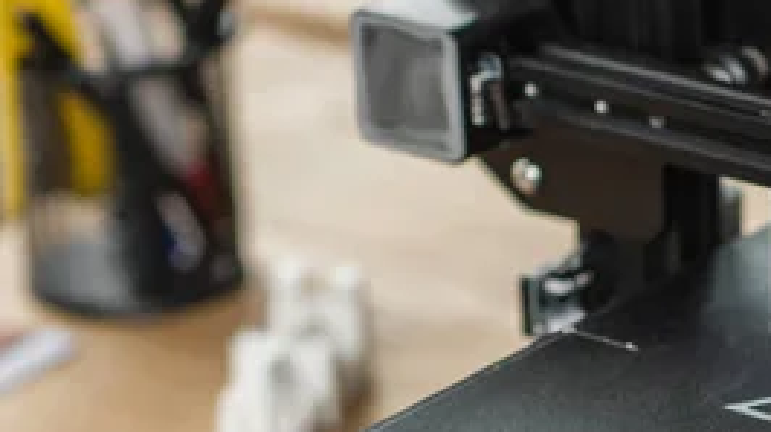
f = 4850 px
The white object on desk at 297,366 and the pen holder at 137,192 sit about 12 centimeters from each other.
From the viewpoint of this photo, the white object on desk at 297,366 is 157 centimeters away.
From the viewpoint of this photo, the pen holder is 165 centimeters away.
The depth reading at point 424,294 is 168 centimeters.
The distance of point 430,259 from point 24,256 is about 14 centimeters.
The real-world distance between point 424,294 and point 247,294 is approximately 6 centimeters.
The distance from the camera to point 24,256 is 169 centimeters.
